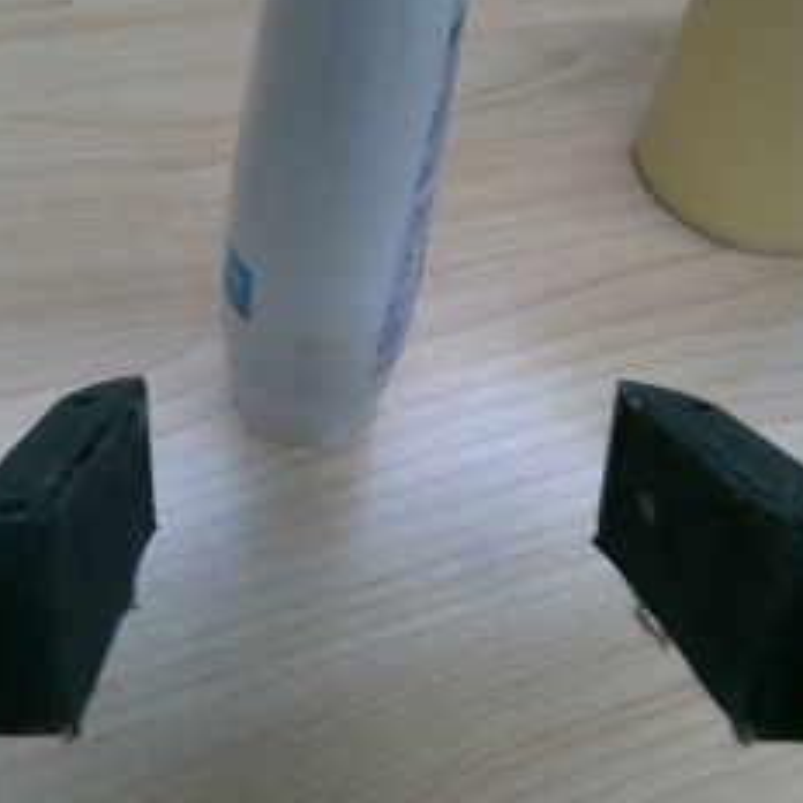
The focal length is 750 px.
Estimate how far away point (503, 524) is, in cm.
16.5
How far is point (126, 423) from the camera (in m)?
0.092
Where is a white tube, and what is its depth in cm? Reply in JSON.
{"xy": [347, 115], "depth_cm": 10.4}
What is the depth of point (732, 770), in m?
0.142
